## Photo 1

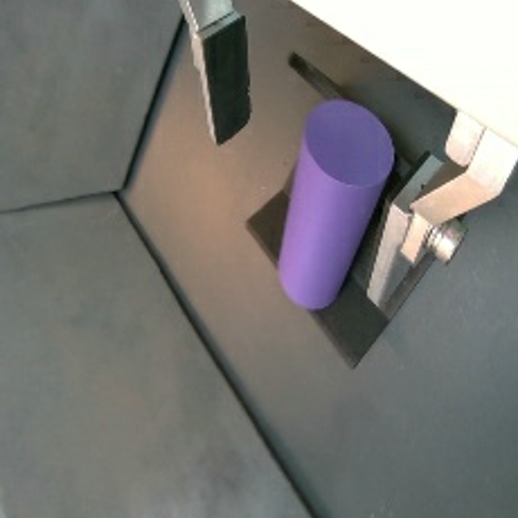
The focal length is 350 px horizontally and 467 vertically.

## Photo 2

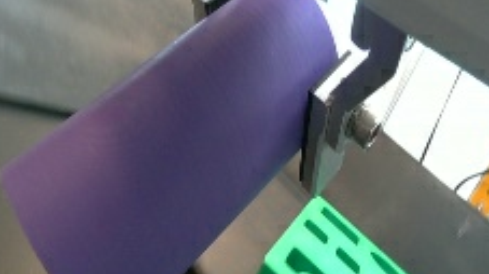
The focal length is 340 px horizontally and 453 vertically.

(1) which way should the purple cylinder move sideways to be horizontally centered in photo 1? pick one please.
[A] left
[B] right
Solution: [A]
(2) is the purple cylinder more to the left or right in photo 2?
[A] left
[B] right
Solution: [A]
